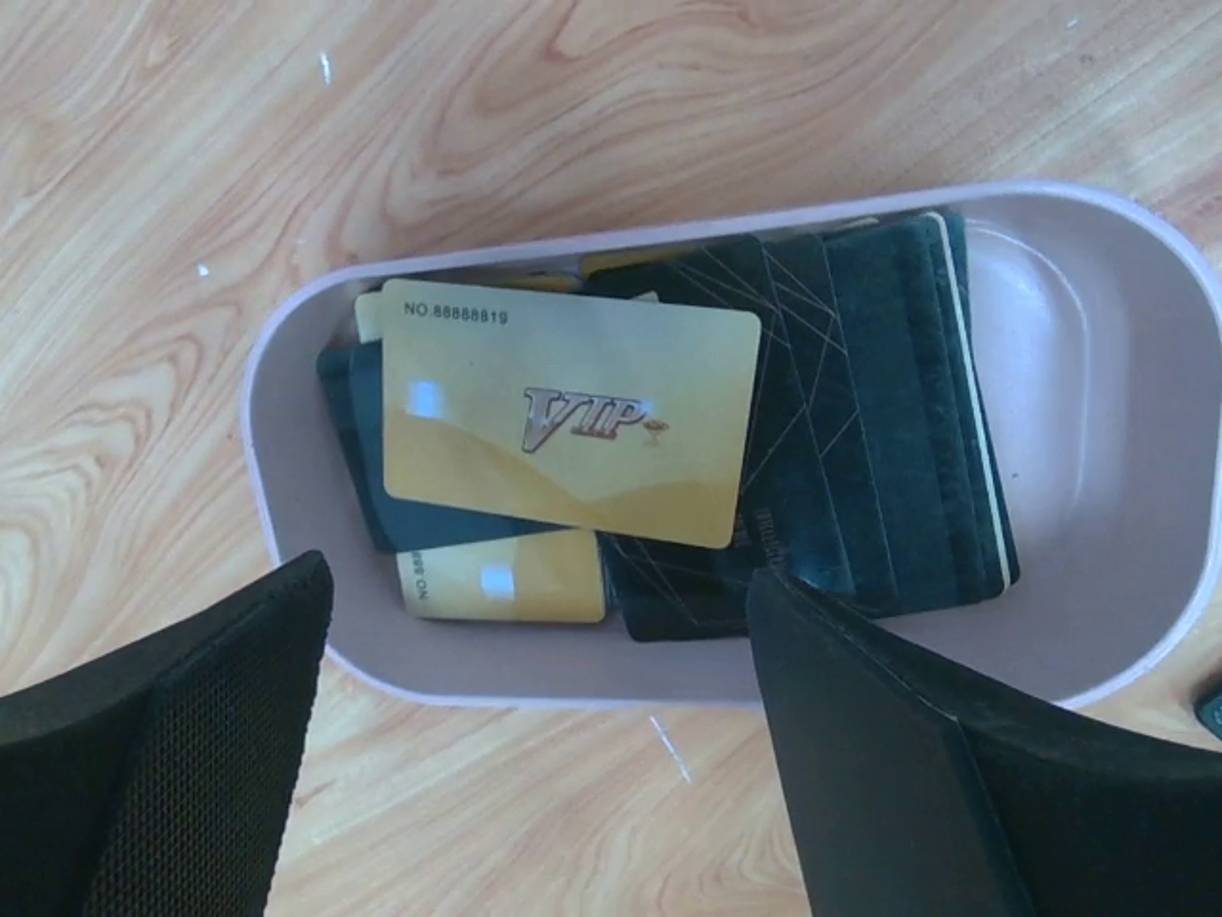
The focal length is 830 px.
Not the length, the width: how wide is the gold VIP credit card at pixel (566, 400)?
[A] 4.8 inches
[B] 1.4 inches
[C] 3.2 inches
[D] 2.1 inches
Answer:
D
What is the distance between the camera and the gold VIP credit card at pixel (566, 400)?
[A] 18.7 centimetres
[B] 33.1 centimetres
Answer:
A
